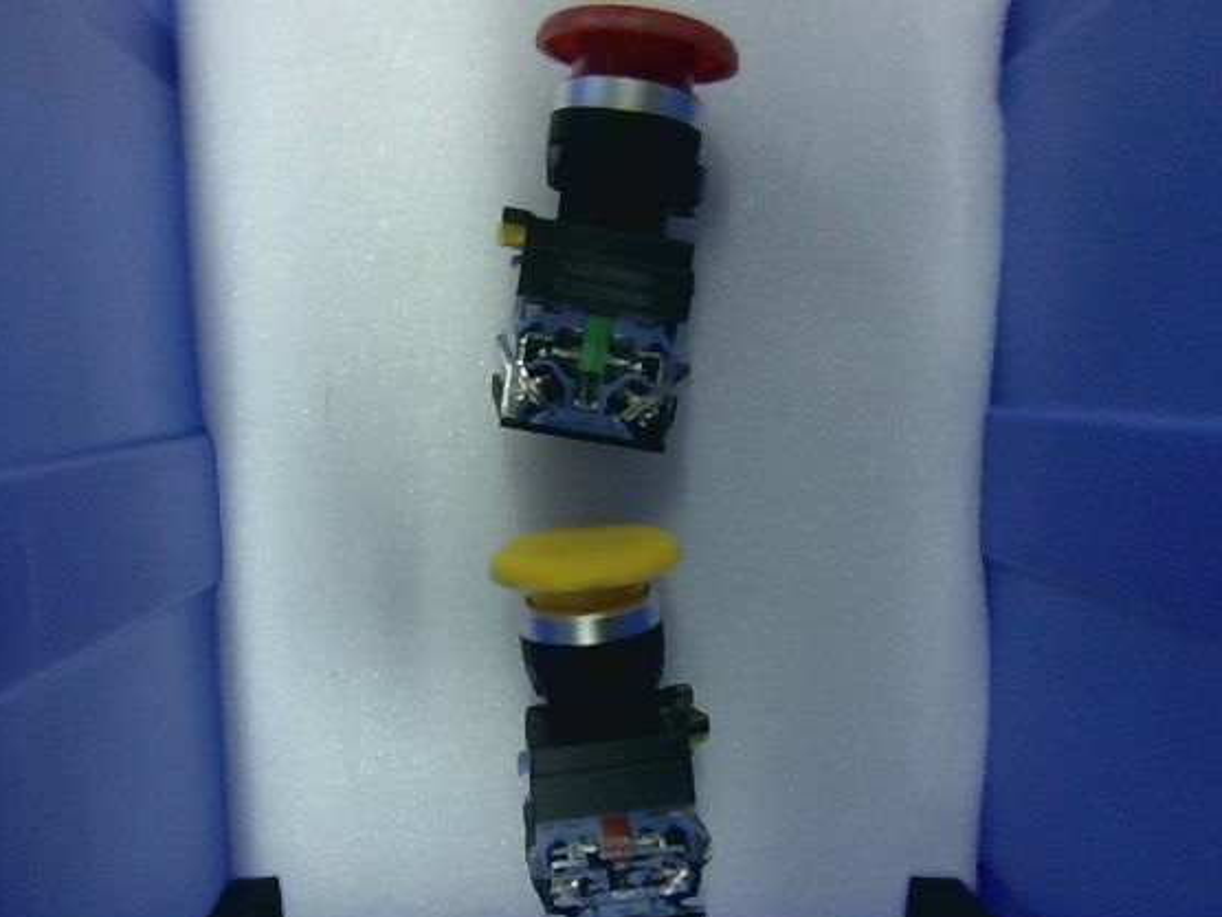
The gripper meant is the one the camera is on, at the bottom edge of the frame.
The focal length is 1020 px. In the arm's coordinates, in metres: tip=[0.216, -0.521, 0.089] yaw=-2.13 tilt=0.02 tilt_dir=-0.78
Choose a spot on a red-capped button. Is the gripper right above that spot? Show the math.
Red-capped button: pixel (673, 49)
Spot straight below the gripper: (587, 796)
Error right in the picture ≈ 0.016 m
Error up in the picture ≈ 0.139 m
Picture right, in the arm's axes = (cos(yaw), sin(yaw)) = (cos(-2.13), sin(-2.13)) = (-0.531, -0.848)
Picture up, in the arm's axes = (-sin(yaw), cos(yaw)) = (0.848, -0.531)
Move = error right × picture right + error up × picture up = 0.016 × (-0.531, -0.848) + 0.139 × (0.848, -0.531) = (0.109, -0.087) m
Target = tip + move = (0.216, -0.521) + (0.109, -0.087) = (0.325, -0.608) m
Distance to move = √(0.109² + (-0.087)²) = 0.139 m
Lined up (within 0.02 m)? 0.139 ≥ 0.02, so no
